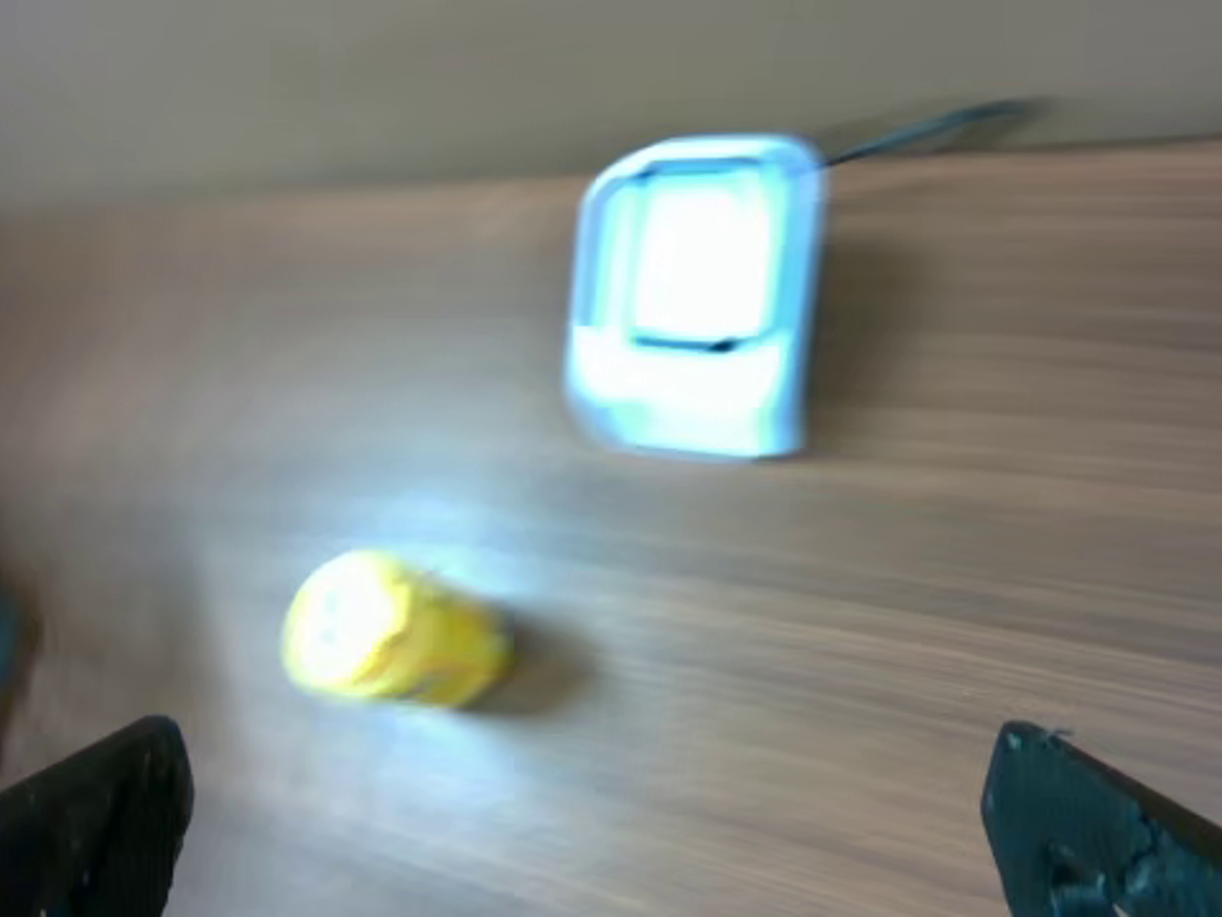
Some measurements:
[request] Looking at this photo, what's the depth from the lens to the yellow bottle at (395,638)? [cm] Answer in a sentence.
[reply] From the viewpoint of this photo, the yellow bottle at (395,638) is 33.0 cm away.
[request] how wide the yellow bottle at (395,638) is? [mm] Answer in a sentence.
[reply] The real width of the yellow bottle at (395,638) is roughly 58 mm.
